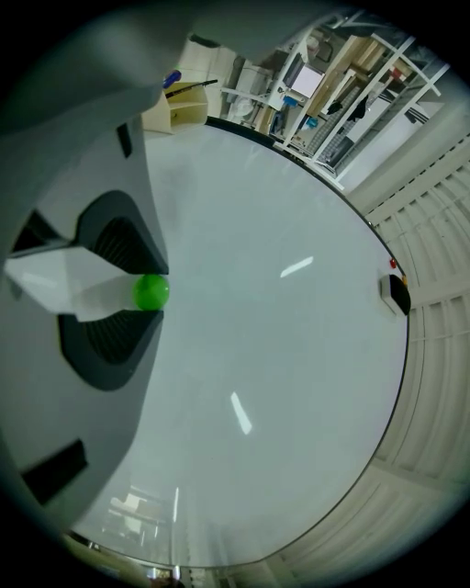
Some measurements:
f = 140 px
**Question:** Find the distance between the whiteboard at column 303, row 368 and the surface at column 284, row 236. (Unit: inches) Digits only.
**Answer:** 6.4

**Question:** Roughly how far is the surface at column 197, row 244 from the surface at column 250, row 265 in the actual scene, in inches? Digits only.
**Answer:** 2.3

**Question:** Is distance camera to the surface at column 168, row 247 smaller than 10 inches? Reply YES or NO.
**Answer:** YES.

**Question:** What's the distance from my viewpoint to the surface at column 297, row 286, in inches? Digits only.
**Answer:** 6.2

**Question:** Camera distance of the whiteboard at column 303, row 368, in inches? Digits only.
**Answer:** 5.4

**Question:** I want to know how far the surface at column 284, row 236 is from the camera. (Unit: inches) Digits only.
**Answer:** 6.6

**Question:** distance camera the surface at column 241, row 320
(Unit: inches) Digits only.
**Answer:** 5.2

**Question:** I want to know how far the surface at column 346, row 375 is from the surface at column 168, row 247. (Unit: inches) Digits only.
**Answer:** 11.1

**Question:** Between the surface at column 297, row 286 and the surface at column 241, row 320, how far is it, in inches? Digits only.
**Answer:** 3.2

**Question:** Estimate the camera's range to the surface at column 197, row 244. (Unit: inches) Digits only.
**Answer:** 5.4

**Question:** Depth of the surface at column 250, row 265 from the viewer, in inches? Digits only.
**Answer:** 5.8

